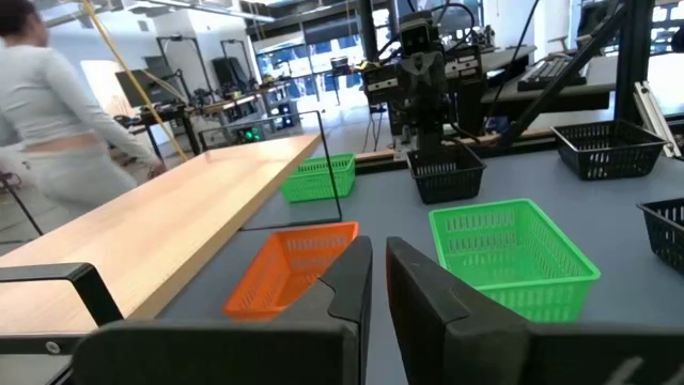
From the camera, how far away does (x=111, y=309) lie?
15.4 cm

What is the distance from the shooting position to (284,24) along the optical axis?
139.75 inches

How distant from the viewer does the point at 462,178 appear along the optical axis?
535 millimetres

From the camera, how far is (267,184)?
32.7 centimetres

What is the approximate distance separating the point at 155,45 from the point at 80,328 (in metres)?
4.411

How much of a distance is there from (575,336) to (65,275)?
0.582 ft

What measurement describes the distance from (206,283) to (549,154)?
64.1 cm

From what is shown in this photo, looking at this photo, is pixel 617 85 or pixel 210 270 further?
pixel 617 85

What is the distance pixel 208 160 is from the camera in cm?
47.5

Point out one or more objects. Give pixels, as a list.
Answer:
- person [53, 107]

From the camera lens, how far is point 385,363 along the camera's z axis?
28.7 centimetres

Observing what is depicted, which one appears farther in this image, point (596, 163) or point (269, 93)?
point (269, 93)

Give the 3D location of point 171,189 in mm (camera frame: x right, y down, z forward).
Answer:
(-186, -7, 369)

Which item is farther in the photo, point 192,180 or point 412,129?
point 412,129

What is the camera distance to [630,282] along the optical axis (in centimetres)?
31.4

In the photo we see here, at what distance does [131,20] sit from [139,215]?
14.201 feet

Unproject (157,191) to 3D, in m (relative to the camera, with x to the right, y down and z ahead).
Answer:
(-0.204, -0.004, 0.375)

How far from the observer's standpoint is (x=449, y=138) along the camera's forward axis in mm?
707
